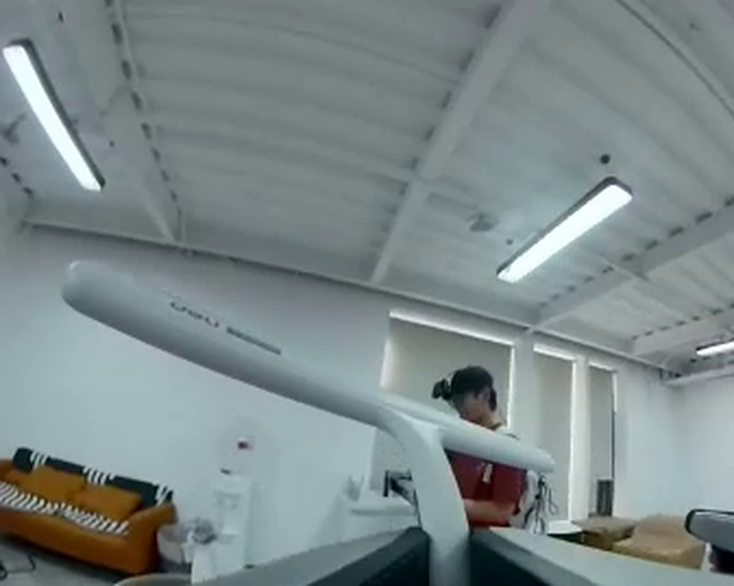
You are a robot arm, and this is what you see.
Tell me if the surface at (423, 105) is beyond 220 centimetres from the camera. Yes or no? No.
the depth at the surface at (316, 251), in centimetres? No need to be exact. Roughly 316 centimetres.
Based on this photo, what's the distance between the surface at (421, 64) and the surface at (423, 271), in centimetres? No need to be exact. Roughly 193 centimetres.
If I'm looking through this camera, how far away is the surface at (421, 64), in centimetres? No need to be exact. Roughly 147 centimetres.
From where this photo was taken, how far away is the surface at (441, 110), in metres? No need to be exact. Roughly 1.67 metres.
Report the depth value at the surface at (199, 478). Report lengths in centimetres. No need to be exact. Roughly 236 centimetres.
